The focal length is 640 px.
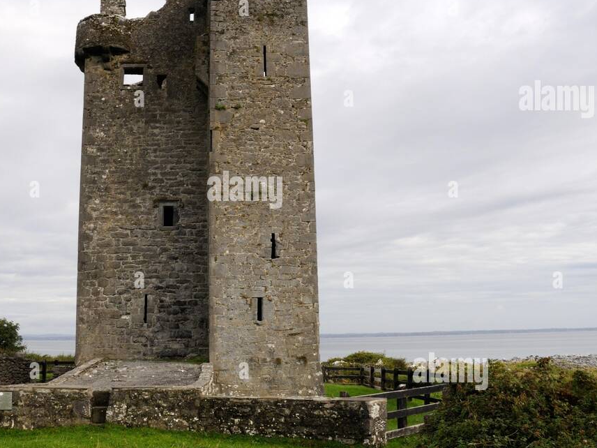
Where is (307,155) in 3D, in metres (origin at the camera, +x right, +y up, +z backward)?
(0.20, 1.69, -15.83)

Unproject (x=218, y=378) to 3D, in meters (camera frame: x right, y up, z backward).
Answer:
(-1.83, -3.52, -14.42)

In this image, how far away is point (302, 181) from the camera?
1566 centimetres

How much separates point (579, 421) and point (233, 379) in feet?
25.6

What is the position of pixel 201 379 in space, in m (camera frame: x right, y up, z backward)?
(-1.87, -2.99, -12.14)

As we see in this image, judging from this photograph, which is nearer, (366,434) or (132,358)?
(366,434)

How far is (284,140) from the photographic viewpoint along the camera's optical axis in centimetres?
1584

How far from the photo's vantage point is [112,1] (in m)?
19.0

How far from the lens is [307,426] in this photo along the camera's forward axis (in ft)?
32.5

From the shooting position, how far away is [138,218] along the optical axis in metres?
17.7

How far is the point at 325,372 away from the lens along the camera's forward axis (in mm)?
23395

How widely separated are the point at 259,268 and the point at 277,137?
3.33 m

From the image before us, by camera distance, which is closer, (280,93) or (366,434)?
(366,434)

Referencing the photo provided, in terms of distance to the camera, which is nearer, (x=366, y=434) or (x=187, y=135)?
(x=366, y=434)

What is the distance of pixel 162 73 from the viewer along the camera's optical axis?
1847 cm

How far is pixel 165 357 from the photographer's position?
17.0 meters

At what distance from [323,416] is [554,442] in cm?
327

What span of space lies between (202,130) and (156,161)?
1.60 metres

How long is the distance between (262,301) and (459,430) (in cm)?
675

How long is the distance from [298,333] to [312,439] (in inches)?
204

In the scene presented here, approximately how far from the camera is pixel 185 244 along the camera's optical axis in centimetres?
1778
